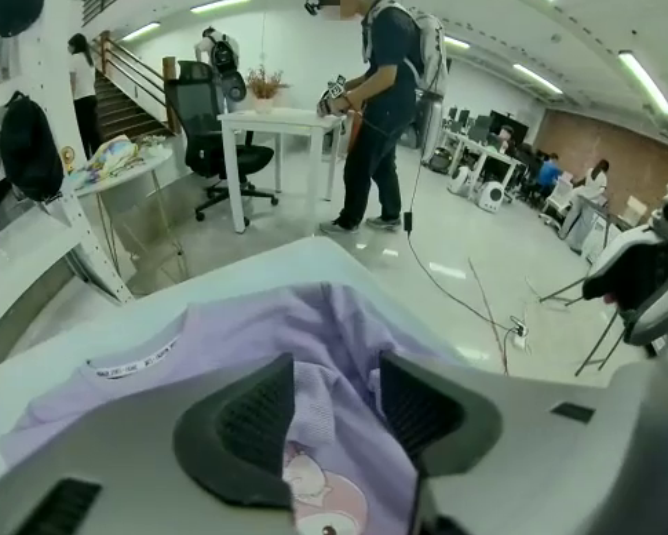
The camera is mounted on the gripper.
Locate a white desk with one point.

(283,119)

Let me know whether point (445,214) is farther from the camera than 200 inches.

No.

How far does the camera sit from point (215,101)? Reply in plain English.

46.1 inches.

